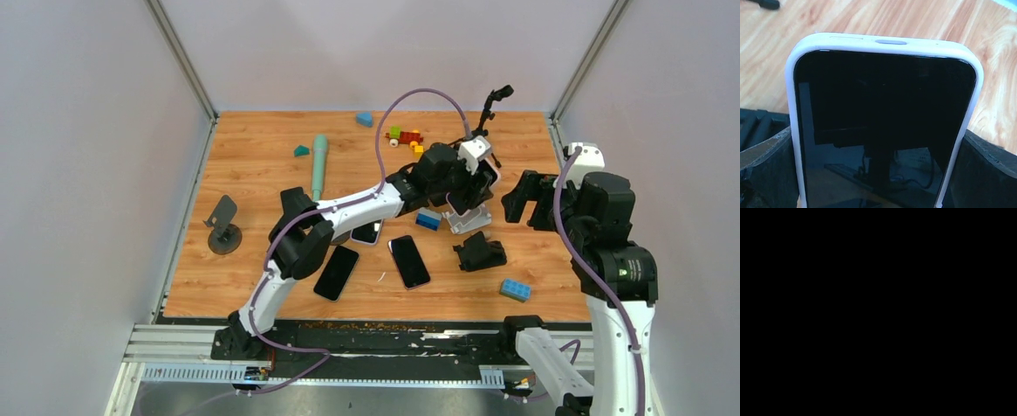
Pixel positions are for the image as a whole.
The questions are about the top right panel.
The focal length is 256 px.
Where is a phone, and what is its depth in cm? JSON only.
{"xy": [886, 128], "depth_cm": 10.8}
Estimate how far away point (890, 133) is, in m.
0.109
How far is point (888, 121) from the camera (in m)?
0.106
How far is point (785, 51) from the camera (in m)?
0.297
